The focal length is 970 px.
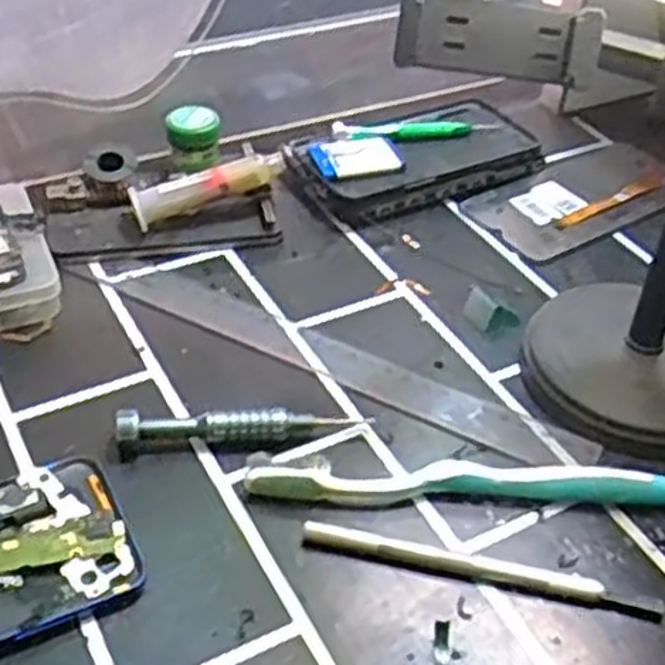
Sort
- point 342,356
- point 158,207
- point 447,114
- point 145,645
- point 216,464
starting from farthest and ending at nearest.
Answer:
point 447,114 > point 158,207 > point 342,356 > point 216,464 > point 145,645

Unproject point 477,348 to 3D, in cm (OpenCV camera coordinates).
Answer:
(7.2, 0.8, 48.3)

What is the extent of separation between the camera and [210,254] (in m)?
0.529

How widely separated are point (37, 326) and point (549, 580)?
27.0cm

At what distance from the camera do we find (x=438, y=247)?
21.46 inches

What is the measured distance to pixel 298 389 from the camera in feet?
1.494

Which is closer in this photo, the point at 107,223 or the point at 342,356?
the point at 342,356

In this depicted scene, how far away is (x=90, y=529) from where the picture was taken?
0.382 meters

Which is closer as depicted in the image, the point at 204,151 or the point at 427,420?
the point at 427,420

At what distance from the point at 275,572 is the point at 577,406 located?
0.511 ft

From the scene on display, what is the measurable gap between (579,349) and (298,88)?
286mm

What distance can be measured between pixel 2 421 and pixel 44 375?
0.033m

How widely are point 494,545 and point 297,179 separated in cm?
26.2

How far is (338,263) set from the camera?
53.7 cm

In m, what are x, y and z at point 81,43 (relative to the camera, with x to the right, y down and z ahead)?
(-0.136, -0.157, 0.517)

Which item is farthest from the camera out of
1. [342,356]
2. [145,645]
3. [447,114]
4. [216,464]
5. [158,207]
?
[447,114]

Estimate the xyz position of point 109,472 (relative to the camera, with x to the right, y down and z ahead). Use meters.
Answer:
(-0.094, 0.059, 0.412)

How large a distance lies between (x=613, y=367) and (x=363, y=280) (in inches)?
5.66

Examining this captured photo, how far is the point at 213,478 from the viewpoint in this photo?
415 mm

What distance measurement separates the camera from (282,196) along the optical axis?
1.860ft

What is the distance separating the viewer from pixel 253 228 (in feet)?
1.766

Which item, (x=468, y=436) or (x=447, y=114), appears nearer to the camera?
(x=468, y=436)

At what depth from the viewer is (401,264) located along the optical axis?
1.743 ft
